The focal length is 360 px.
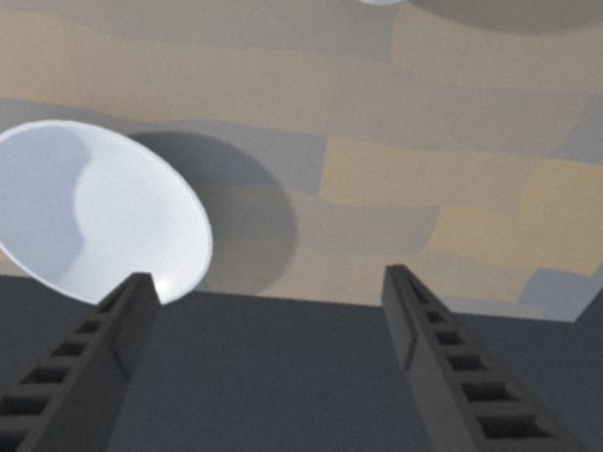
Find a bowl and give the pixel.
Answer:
(91, 210)

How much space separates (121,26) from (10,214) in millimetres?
156

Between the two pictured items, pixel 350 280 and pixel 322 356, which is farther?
pixel 322 356

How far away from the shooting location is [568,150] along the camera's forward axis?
23.9 cm

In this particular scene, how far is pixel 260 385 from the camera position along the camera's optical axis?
151.2 centimetres

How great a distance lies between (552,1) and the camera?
7.49 inches

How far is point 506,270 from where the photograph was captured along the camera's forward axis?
301mm

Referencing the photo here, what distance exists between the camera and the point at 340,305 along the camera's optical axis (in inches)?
48.19

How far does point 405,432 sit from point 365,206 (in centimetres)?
184.7

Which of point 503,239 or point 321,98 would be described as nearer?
point 321,98

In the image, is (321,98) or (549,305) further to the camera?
(549,305)

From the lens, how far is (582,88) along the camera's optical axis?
0.216 meters

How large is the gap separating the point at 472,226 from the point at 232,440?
6.333 feet

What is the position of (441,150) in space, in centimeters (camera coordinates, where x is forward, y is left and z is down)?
(23.9, -9.4, -5.1)

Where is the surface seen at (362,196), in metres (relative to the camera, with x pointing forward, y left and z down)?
(0.261, -0.045, -0.021)

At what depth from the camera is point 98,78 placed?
213mm

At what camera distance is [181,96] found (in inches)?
8.65

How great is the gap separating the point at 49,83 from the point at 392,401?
1.704 metres
